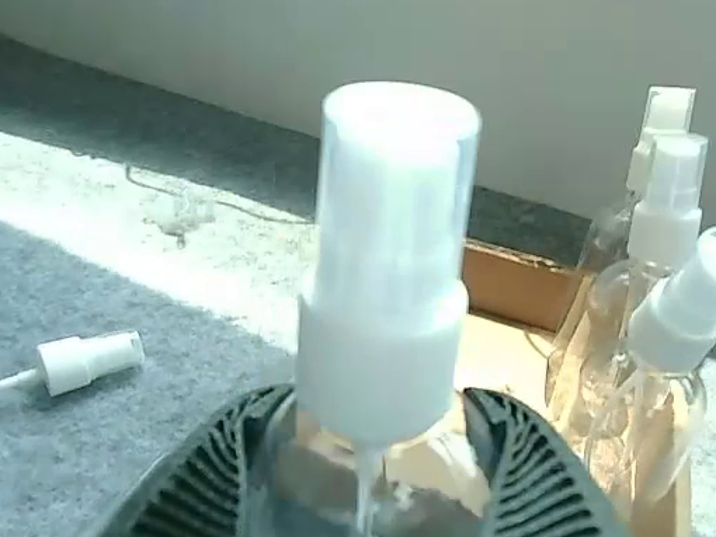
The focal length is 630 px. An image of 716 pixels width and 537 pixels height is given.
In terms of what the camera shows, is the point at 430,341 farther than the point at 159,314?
No

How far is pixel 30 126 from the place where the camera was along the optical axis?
504 mm

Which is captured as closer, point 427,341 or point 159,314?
point 427,341

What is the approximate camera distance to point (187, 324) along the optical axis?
0.335 meters

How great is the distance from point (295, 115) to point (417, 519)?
0.478 metres

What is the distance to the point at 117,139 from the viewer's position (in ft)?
1.638

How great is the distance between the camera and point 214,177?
463 mm

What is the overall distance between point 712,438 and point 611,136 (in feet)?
0.701

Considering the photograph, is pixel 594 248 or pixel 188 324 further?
pixel 188 324

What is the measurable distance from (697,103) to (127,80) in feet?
1.549

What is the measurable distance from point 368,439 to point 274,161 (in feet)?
1.380

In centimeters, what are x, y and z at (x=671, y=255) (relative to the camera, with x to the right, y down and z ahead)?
(10.9, -0.4, 21.3)

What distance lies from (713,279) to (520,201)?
1.054 feet

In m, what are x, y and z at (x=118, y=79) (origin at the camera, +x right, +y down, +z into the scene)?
(-0.215, -0.171, 0.593)

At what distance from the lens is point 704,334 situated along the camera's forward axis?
0.537 ft

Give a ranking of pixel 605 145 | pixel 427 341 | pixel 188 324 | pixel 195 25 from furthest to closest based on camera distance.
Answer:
pixel 195 25 → pixel 605 145 → pixel 188 324 → pixel 427 341

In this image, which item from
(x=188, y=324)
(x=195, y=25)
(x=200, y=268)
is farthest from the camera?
(x=195, y=25)

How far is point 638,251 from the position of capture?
22.2 cm

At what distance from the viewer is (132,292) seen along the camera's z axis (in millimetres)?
353

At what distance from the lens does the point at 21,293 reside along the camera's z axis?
34.7 cm

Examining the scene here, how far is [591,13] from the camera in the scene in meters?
0.391

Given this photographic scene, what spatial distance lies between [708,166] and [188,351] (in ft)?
1.115

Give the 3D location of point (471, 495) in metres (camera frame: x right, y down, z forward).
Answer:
(0.016, 0.033, 0.090)
